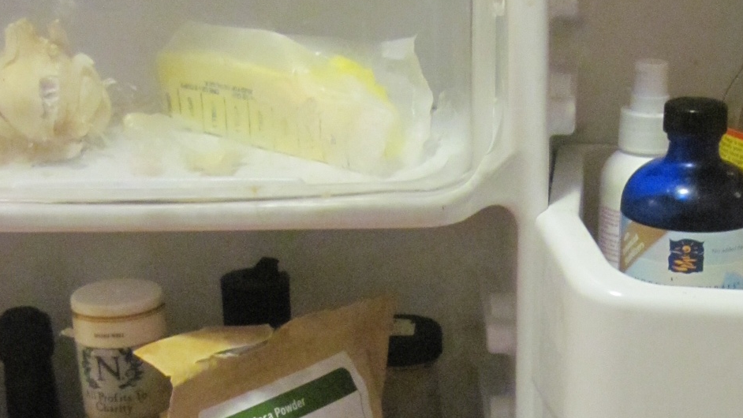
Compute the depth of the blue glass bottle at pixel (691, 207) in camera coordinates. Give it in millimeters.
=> 922
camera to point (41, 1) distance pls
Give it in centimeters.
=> 99.8
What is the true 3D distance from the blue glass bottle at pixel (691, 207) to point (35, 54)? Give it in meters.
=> 0.307
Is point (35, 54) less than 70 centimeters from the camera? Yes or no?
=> No
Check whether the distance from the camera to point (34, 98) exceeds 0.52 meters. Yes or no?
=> Yes
